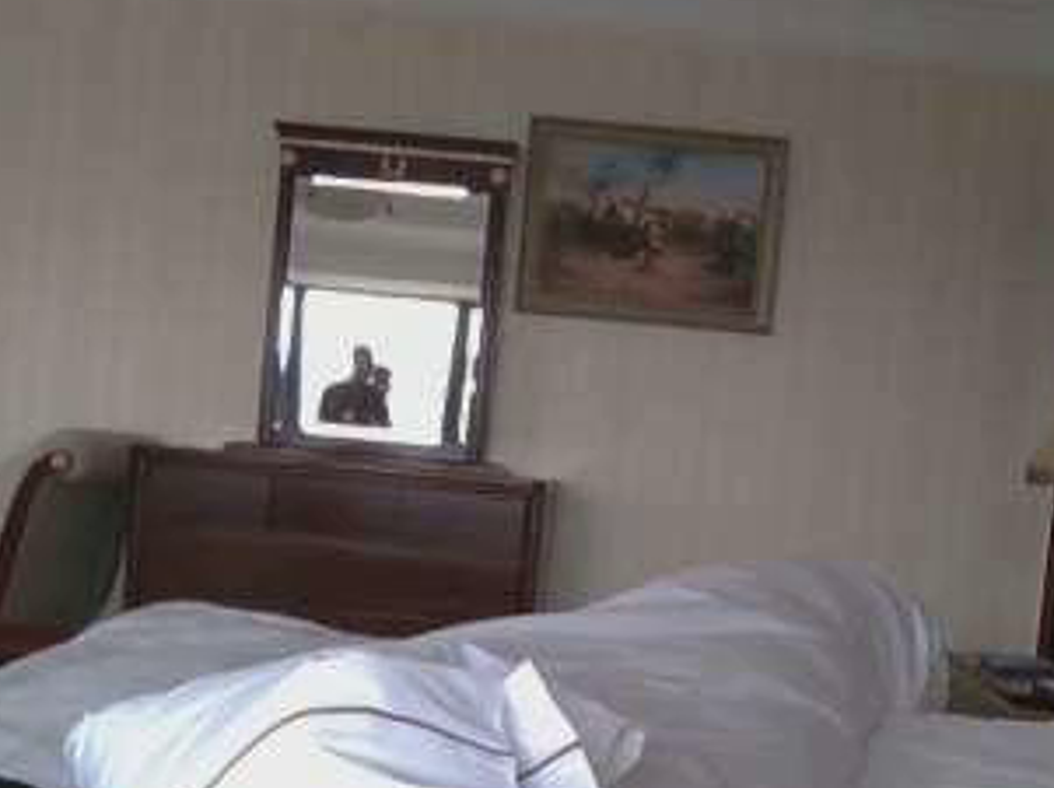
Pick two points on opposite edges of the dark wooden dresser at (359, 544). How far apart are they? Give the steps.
Real size ≈ 113.4 cm
Edges: (132, 524), (536, 560)
Size in pixels = √((536 − 132)² + (560 − 524)²) = 406 px
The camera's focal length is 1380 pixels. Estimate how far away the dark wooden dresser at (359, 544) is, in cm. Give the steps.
Distance = focal length × real size / size in pixels = 1380 × 113.4 / 406 = 385.4 cm
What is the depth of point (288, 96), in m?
4.272
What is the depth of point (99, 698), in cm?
162.1
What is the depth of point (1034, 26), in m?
4.265
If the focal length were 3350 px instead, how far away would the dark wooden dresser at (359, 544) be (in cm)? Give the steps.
Distance = focal length × real size / size in pixels = 3350 × 113.4 / 406 = 935.7 cm
